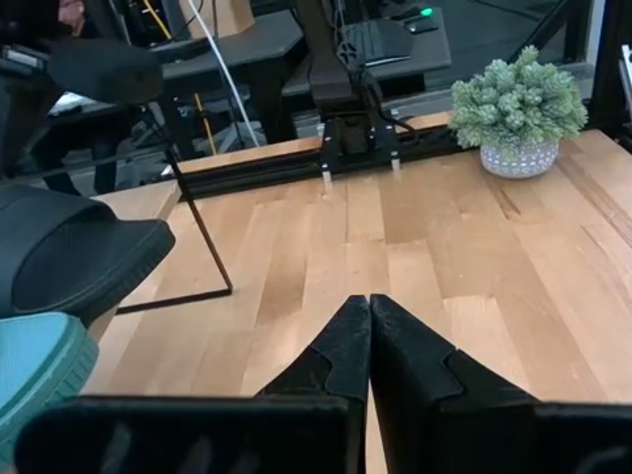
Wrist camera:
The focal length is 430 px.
What's farther from the viewpoint: the spot at pixel 232,307 or the spot at pixel 79,237?
Answer:
The spot at pixel 232,307.
Estimate the distance from the camera to the spot at pixel 344,449. A rough figure will do.
Answer:
~3 centimeters.
Tell me the distance between the camera and the spot at pixel 336,59. A rough figure will do.
Answer:
~56 centimeters.
Checking: how far is the spot at pixel 339,213 from the spot at pixel 73,52? A rough figure will do.
Answer:
~37 centimeters.
In this picture, how far from the camera is the spot at pixel 73,52? A rough figure will do.
Answer:
~25 centimeters.
Judging from the image, how far is the spot at pixel 337,370 from the spot at pixel 344,449? A rough figure will do.
Answer:
~3 centimeters.
For my depth test, please say which of the spot at pixel 337,370 and the spot at pixel 339,213 is the farther object.
Answer:
The spot at pixel 339,213.
